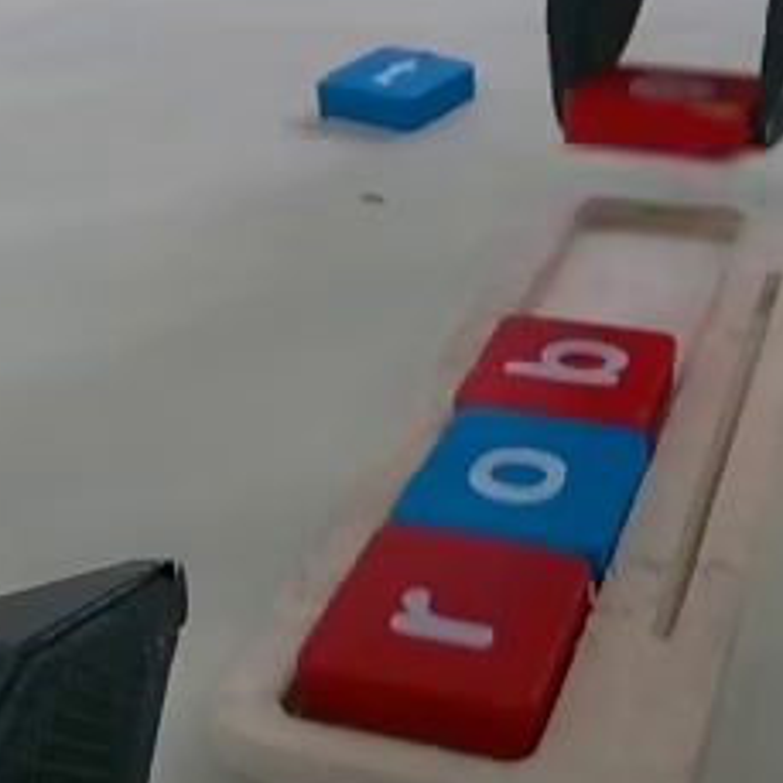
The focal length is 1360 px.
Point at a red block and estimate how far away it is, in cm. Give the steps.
Position in the image: (446, 644)
Edges: (324, 614), (566, 662)
Span in pixels = sqrt((566 - 324)^2 + (662 - 614)^2) = 247 px
Physical span ≈ 3.3 cm
Depth = focal length * physical span / span in pixels = 1360 * 3.3 / 247 = 18.2 cm
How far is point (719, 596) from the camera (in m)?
0.197
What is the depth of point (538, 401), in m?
0.225
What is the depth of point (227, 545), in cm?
22.5
